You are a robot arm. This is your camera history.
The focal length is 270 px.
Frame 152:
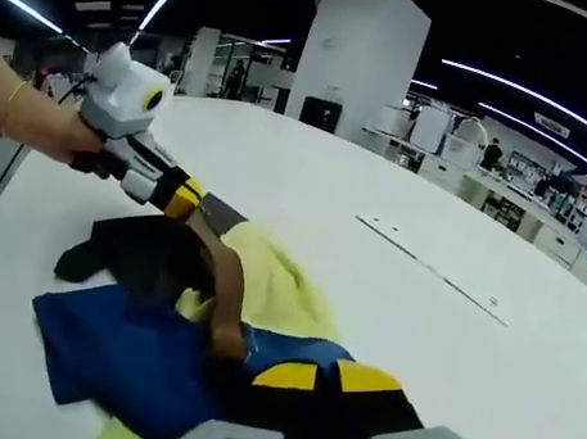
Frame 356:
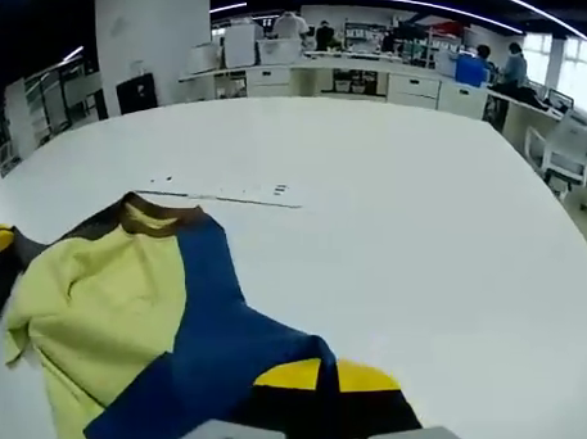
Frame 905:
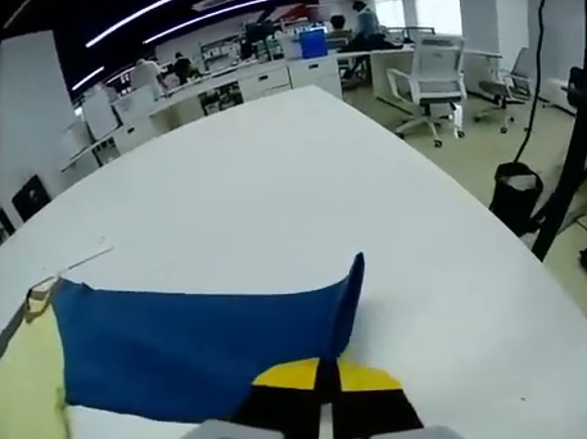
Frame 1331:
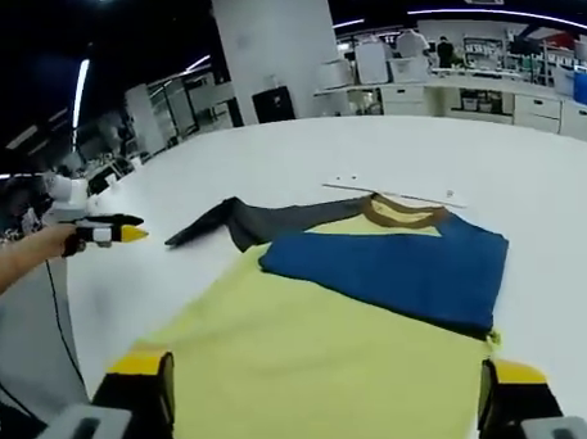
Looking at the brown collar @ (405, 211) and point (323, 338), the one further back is the brown collar @ (405, 211).
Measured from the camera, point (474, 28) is 145 in away.
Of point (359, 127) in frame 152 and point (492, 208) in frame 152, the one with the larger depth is point (492, 208) in frame 152.
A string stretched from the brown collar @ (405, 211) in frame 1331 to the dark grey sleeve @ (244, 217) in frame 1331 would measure 11 in.
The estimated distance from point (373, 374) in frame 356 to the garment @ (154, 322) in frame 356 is 7 in.
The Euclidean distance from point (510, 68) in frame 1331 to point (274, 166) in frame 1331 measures 222 in.
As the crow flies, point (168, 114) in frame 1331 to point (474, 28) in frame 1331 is 268 in.
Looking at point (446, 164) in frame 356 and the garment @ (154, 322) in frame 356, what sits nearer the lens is the garment @ (154, 322) in frame 356.
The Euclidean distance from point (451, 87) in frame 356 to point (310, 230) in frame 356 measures 80 in.
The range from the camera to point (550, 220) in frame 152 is 62 in.
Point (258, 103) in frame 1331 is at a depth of 104 in.
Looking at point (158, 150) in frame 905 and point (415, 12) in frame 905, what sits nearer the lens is point (158, 150) in frame 905.
